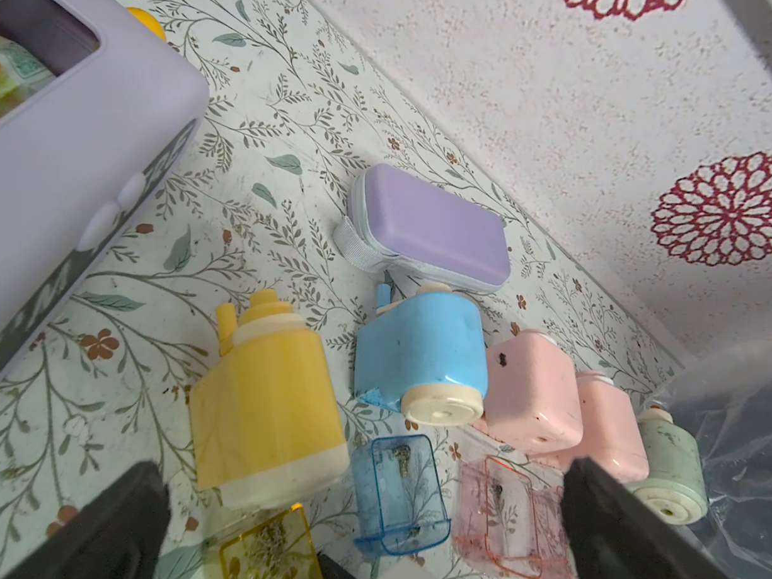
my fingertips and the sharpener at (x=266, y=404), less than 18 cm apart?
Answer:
yep
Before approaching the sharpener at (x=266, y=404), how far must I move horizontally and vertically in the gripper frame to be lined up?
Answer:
left 4.3 cm, then down 4.2 cm
